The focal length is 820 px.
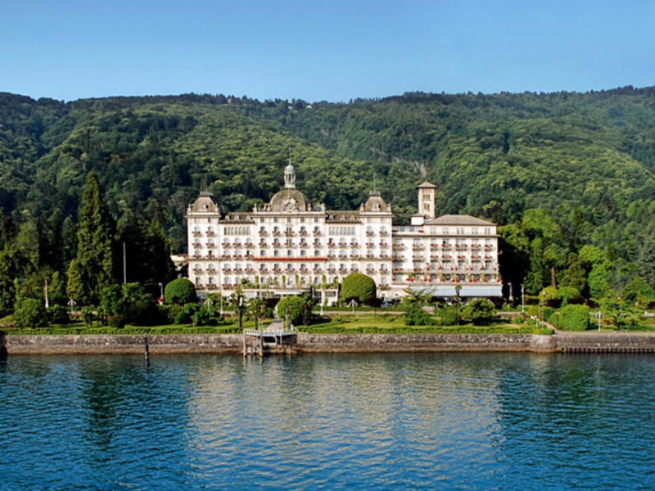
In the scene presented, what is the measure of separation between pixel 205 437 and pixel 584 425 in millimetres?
26959

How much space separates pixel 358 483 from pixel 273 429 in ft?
39.4

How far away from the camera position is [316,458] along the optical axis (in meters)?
51.3

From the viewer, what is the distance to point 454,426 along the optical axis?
58.2m

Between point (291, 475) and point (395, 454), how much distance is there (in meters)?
7.77

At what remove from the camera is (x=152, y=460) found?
2034 inches

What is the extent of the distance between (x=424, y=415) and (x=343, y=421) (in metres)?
6.34

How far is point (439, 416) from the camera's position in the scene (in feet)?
200

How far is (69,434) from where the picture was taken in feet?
189

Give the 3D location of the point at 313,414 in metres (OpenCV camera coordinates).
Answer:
(-1.01, 12.71, 61.39)

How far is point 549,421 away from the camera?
59.6 m

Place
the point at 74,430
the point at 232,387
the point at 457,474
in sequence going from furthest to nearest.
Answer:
the point at 232,387 → the point at 74,430 → the point at 457,474

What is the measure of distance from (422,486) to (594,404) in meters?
23.6

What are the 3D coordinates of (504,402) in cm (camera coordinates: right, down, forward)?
(1409, 1247, 6480)

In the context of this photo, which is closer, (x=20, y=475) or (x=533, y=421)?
(x=20, y=475)

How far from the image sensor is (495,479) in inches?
1883

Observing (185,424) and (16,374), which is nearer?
(185,424)

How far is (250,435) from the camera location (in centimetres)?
5615

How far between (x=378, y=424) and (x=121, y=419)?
19215 mm

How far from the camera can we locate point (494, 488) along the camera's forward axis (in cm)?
4653

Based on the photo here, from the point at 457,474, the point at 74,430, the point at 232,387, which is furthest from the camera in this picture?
the point at 232,387

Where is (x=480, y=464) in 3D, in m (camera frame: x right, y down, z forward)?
(9.44, 13.55, 50.44)

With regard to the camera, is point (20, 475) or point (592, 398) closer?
point (20, 475)
